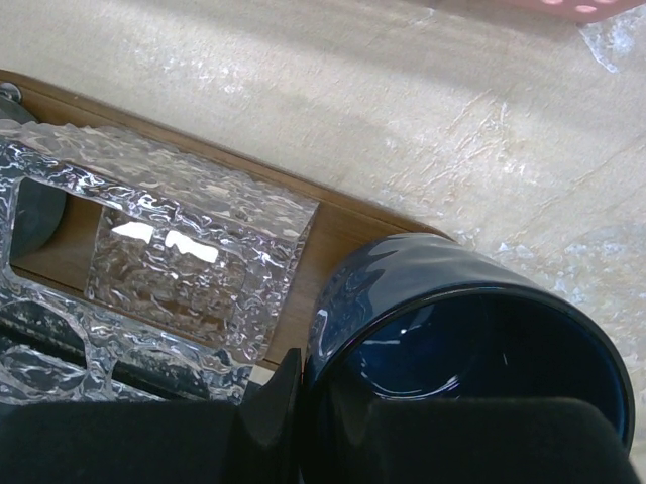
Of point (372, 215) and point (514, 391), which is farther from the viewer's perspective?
point (372, 215)

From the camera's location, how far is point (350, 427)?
0.244 feet

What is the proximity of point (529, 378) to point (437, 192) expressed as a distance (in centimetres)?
10.6

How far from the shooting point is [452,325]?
0.621 ft

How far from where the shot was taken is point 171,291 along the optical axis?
0.743 ft

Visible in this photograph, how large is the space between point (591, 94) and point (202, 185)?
7.63 inches

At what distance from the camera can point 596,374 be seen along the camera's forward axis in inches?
5.09

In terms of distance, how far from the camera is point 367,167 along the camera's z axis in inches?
9.13

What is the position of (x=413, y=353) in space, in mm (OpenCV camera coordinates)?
(39, 48, 189)

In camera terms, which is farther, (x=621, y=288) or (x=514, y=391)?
(x=621, y=288)

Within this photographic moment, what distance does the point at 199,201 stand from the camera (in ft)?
0.452

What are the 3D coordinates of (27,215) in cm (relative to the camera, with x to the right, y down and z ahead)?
(-12.9, -1.2, 19.0)

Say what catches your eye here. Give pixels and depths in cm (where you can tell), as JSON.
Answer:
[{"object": "dark blue mug", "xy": [433, 292], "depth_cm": 11.2}, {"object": "clear textured glass holder", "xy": [139, 262]}, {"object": "dark brown tray", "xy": [345, 237], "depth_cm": 21.4}]

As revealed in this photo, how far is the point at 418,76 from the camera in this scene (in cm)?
22.0

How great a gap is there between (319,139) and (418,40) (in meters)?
0.068

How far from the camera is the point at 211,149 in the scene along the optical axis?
209 millimetres

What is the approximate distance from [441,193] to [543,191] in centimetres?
5.3

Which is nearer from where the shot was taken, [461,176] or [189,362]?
[189,362]
